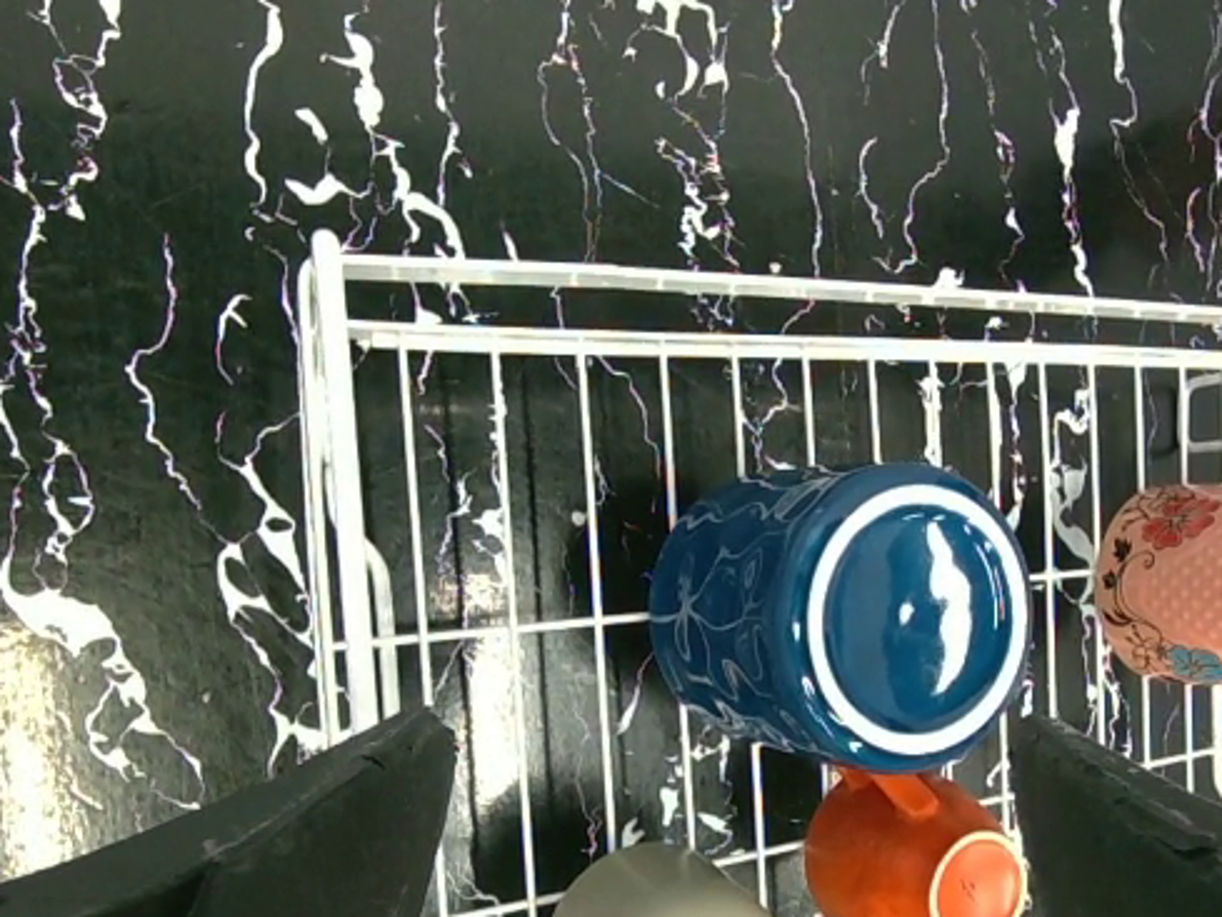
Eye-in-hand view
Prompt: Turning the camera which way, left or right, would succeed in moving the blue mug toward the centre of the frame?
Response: right

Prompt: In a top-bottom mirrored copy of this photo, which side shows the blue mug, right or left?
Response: right

